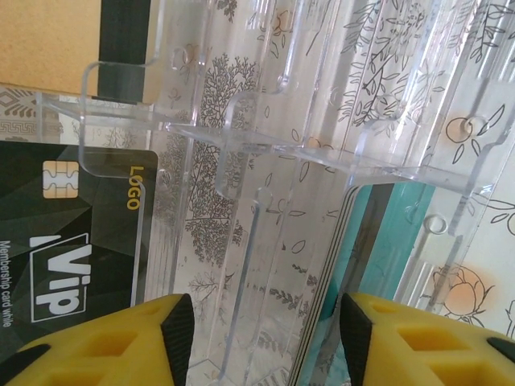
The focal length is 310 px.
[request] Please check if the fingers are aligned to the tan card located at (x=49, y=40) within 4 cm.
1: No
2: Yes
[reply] 1: No
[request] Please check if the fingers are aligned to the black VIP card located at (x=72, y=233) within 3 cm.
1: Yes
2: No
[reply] 2: No
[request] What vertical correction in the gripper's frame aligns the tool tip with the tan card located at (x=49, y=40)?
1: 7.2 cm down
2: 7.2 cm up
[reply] 2: 7.2 cm up
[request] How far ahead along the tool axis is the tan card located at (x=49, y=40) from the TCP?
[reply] 1.6 cm.
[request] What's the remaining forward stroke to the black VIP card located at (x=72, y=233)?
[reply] 1.0 cm.
